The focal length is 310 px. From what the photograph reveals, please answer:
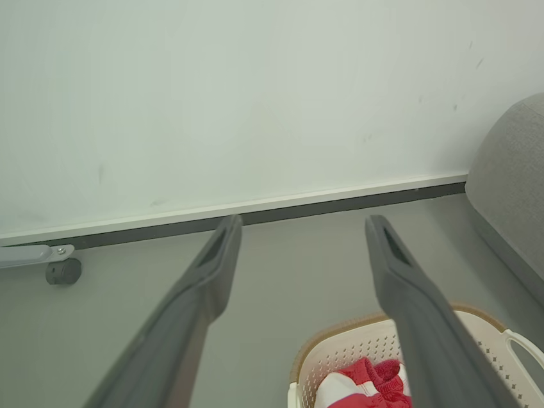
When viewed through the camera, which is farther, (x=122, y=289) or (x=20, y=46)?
(x=122, y=289)

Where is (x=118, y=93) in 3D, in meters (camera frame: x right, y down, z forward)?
(-0.267, -0.193, 0.569)

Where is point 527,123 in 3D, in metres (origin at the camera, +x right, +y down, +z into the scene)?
(0.439, -0.140, 0.486)

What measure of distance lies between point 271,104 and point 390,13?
0.267m

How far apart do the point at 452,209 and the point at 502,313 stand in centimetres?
30.4

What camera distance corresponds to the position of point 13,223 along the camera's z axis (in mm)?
694

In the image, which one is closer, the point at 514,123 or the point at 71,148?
the point at 514,123

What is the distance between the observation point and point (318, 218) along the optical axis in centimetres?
77.7

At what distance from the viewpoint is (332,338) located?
0.405 meters

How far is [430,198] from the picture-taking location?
0.802 meters

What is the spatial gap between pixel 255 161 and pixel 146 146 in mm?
215

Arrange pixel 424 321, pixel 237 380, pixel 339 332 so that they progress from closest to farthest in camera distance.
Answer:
pixel 424 321 < pixel 339 332 < pixel 237 380

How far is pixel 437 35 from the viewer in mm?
563

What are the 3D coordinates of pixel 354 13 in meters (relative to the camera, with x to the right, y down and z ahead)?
(0.145, -0.333, 0.530)

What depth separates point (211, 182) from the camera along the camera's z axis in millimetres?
696

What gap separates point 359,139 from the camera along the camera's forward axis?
67.4 centimetres

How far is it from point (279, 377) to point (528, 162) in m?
0.551

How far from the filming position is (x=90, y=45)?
0.521 meters

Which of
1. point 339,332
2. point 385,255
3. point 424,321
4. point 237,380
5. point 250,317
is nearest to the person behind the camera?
point 424,321

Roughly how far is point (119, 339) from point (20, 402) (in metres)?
0.164

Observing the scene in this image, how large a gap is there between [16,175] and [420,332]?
0.778 meters

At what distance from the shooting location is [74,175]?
2.127 feet
